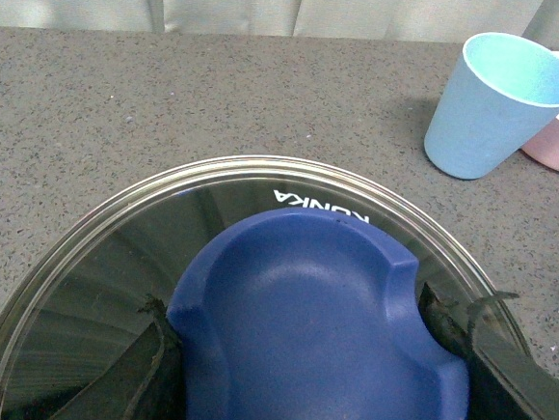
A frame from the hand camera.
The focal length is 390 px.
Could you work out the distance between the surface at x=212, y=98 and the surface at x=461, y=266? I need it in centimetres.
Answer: 24.1 centimetres.
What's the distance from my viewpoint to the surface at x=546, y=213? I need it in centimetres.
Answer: 29.3 centimetres.
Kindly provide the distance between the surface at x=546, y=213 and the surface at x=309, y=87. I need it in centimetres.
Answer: 21.5 centimetres.
